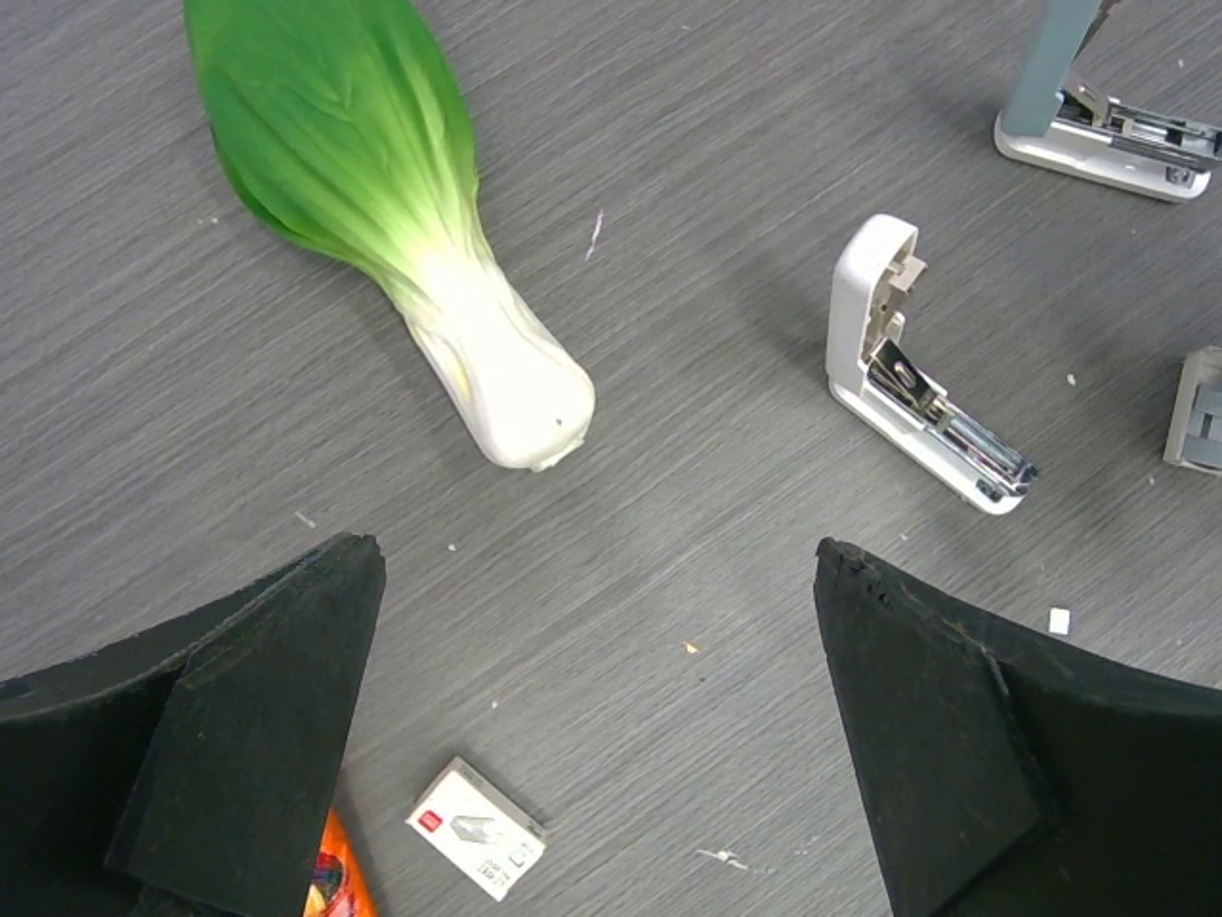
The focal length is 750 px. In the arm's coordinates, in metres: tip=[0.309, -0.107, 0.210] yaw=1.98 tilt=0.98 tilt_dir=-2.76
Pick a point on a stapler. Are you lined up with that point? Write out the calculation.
Stapler: at (854, 321)
Where the gripper would land if lowered vertically: (585, 546)
Offset right in the picture: about 0.098 m
Offset up in the picture: about 0.082 m
Picture right, in the arm's axes = (cos(yaw), sin(yaw)) = (cos(1.98), sin(1.98)) = (-0.398, 0.917)
Picture up, in the arm's axes = (-sin(yaw), cos(yaw)) = (-0.917, -0.398)
Move = offset right * picture right + offset up * picture up = 0.098 * (-0.398, 0.917) + 0.082 * (-0.917, -0.398) = (-0.114, 0.057) m
Target = tip + move = (0.309, -0.107) + (-0.114, 0.057) = (0.195, -0.050) m
Distance to move = sqrt((-0.114)^2 + 0.057^2) = 0.127 m
Lined up (within 0.02 m)? 0.127 >= 0.02, so no
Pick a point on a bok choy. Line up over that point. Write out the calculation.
Bok choy: at (382, 211)
Where the gripper would land if lowered vertically: (585, 546)
Offset right in the picture: about -0.078 m
Offset up in the picture: about 0.129 m
Picture right, in the arm's axes = (cos(yaw), sin(yaw)) = (cos(1.98), sin(1.98)) = (-0.398, 0.917)
Picture up, in the arm's axes = (-sin(yaw), cos(yaw)) = (-0.917, -0.398)
Move = offset right * picture right + offset up * picture up = -0.078 * (-0.398, 0.917) + 0.129 * (-0.917, -0.398) = (-0.087, -0.123) m
Target = tip + move = (0.309, -0.107) + (-0.087, -0.123) = (0.222, -0.230) m
Distance to move = sqrt((-0.087)^2 + (-0.123)^2) = 0.151 m
Lined up before the move (within 0.02 m)? 0.151 >= 0.02, so no
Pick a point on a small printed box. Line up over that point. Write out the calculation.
Small printed box: at (478, 826)
Where the gripper would land if lowered vertically: (585, 546)
Offset right in the picture: about -0.046 m
Offset up in the picture: about -0.118 m
Picture right, in the arm's axes = (cos(yaw), sin(yaw)) = (cos(1.98), sin(1.98)) = (-0.398, 0.917)
Picture up, in the arm's axes = (-sin(yaw), cos(yaw)) = (-0.917, -0.398)
Move = offset right * picture right + offset up * picture up = -0.046 * (-0.398, 0.917) + (-0.118) * (-0.917, -0.398) = (0.127, 0.005) m
Target = tip + move = (0.309, -0.107) + (0.127, 0.005) = (0.436, -0.102) m
Distance to move = sqrt(0.127^2 + 0.005^2) = 0.127 m
Lined up before the move (within 0.02 m)? 0.127 >= 0.02, so no
